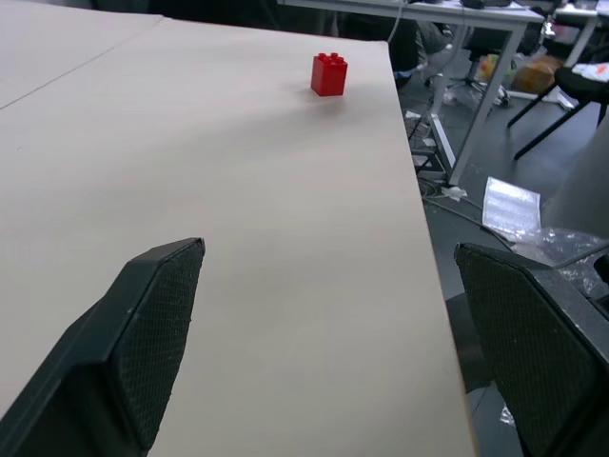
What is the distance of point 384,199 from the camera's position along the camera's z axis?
28.2 centimetres

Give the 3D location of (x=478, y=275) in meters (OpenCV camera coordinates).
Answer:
(0.043, 0.011, 0.093)

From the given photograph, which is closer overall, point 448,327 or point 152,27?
point 448,327

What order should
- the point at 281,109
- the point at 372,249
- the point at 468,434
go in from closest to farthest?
the point at 468,434
the point at 372,249
the point at 281,109

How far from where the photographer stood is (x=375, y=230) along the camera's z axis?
255 mm

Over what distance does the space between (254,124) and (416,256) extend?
0.691 ft

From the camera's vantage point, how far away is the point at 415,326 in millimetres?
197

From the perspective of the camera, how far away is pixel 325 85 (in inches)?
16.44

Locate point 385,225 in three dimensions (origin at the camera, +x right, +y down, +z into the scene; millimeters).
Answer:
(56, -3, 260)

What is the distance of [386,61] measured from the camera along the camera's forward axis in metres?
0.538

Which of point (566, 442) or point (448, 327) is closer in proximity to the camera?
point (566, 442)

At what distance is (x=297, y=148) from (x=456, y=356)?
0.709ft

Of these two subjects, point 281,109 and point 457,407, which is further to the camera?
point 281,109

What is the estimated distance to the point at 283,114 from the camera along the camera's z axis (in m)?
0.382

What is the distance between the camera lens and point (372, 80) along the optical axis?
470mm

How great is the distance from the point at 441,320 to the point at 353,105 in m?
0.279

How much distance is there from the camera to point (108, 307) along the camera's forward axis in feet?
0.211

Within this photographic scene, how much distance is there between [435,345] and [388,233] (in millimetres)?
86

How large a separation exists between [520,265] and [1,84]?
0.520 meters

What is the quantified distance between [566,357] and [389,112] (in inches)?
14.57

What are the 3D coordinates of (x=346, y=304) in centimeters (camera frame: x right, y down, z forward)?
(2.3, 4.0, 20.4)

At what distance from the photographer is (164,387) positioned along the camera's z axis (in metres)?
0.073

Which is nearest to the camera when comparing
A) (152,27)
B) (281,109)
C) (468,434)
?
(468,434)
